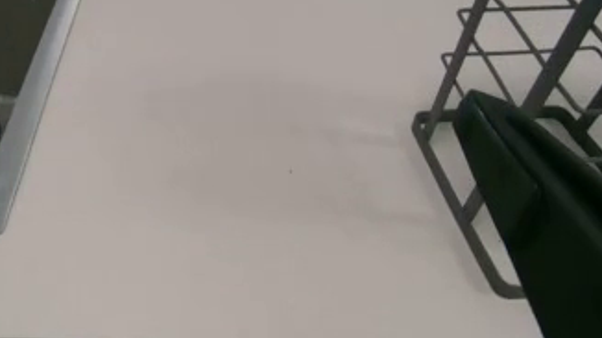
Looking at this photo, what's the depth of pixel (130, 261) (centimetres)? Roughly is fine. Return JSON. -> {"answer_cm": 34}
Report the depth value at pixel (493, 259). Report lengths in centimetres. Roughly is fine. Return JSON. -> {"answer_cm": 38}
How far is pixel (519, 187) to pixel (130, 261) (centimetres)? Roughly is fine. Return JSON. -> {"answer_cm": 27}
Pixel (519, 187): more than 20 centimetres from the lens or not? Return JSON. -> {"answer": false}
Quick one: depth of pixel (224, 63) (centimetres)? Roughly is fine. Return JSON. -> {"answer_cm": 49}
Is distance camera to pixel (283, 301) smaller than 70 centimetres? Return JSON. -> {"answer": true}
